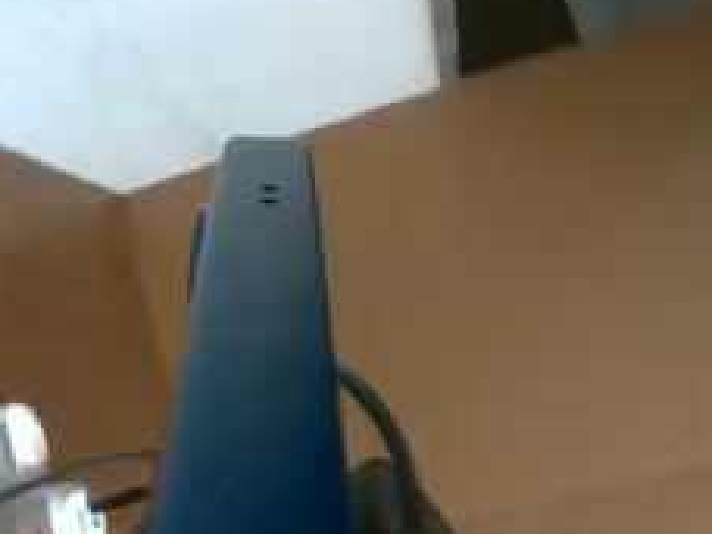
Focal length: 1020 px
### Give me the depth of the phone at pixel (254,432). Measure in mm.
85

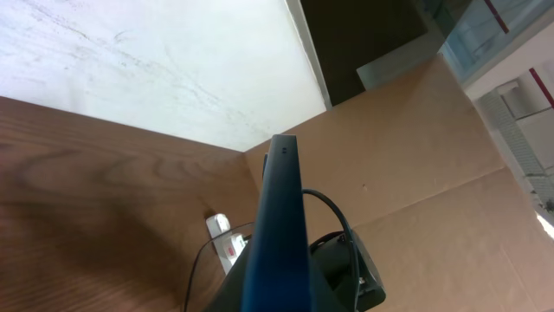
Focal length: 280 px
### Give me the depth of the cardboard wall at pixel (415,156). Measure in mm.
905

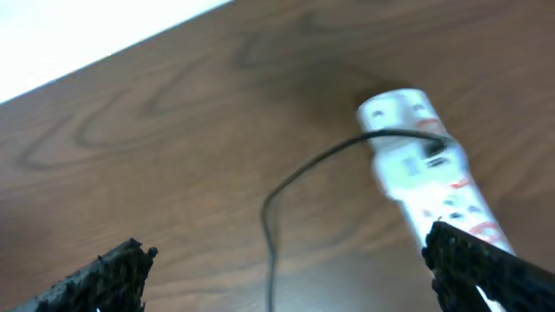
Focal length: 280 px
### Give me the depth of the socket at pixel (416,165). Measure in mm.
240

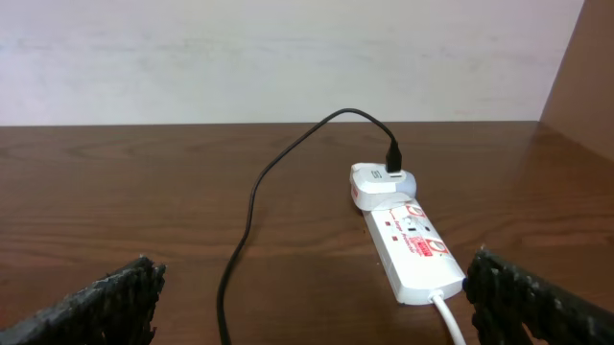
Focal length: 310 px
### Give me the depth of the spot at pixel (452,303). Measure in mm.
272

